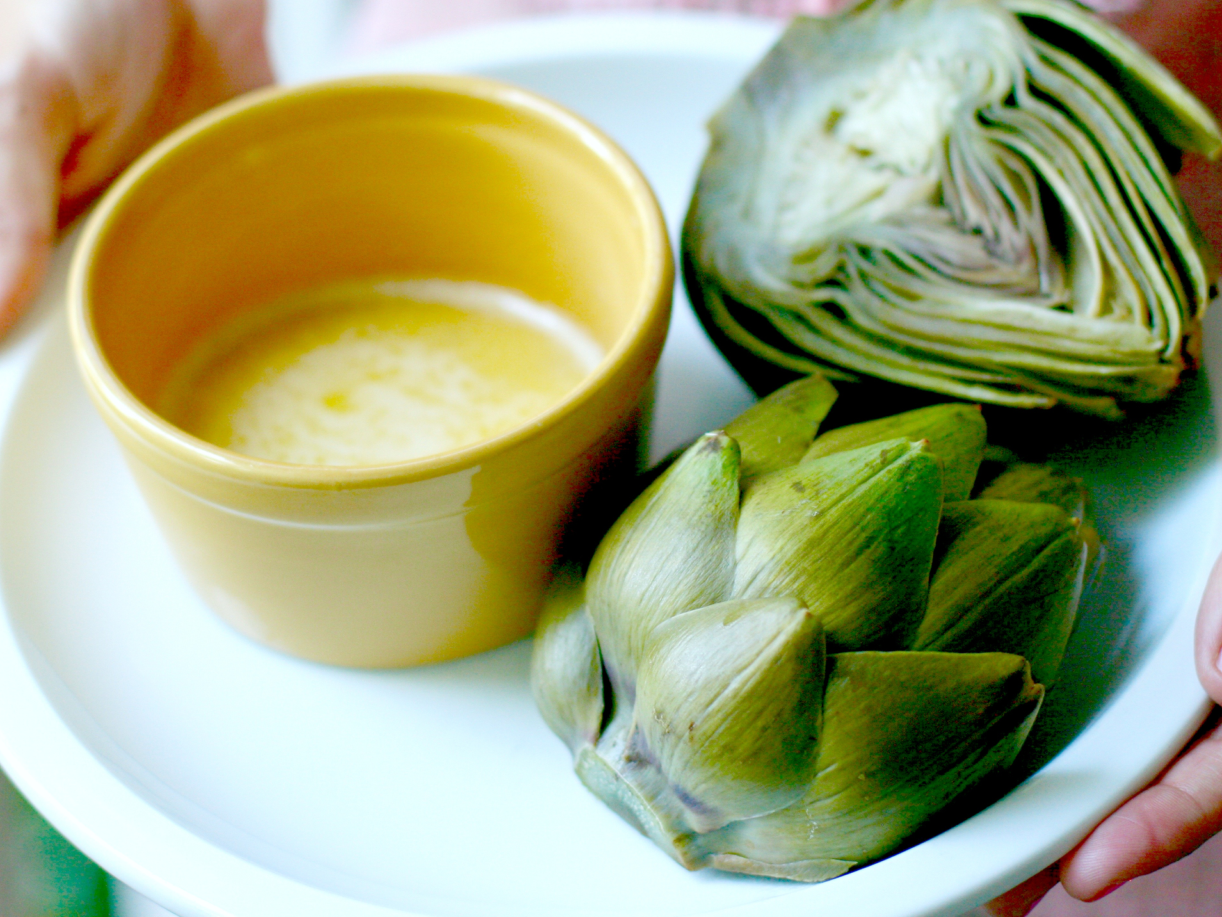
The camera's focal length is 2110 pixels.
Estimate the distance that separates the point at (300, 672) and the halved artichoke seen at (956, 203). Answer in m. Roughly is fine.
Just about 0.14 metres.
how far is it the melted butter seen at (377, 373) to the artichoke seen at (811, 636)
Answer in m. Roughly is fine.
They're about 0.12 metres apart.
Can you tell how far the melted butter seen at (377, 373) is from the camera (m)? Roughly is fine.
Approximately 0.39 metres.
